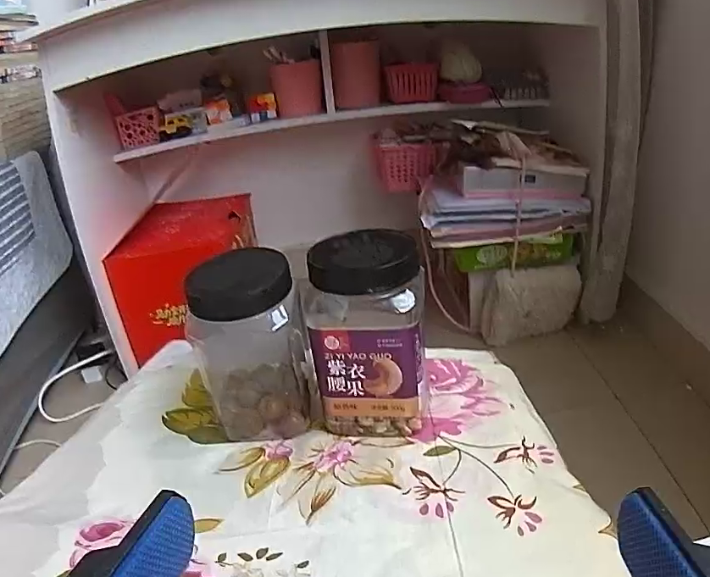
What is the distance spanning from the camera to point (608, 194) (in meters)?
0.883

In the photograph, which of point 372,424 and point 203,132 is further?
point 203,132

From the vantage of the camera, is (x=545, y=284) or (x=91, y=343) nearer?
(x=545, y=284)

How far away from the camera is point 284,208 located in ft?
4.318

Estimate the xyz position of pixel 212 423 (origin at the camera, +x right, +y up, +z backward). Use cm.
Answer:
(-14.7, -13.2, -50.4)

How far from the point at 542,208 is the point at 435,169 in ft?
0.783

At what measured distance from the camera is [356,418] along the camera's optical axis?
1.504 feet

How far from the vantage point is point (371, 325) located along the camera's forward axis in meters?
0.413

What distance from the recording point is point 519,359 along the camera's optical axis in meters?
0.973

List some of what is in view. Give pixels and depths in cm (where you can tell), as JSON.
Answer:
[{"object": "purple-label jar", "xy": [367, 340], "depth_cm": 41.8}, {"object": "clear jar", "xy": [247, 349]}, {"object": "flowered tabletop", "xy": [374, 560], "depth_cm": 34.4}]

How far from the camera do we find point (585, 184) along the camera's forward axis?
937 millimetres

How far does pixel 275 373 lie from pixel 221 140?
0.922m

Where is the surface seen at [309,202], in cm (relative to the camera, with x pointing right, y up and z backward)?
(-11.6, 22.0, -131.8)

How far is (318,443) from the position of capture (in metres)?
0.463

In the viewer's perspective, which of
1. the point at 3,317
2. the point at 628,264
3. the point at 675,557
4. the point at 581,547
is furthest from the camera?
the point at 628,264

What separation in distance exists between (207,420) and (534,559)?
0.343 m

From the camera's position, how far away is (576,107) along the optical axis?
0.946 meters

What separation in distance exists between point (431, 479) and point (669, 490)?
479 mm
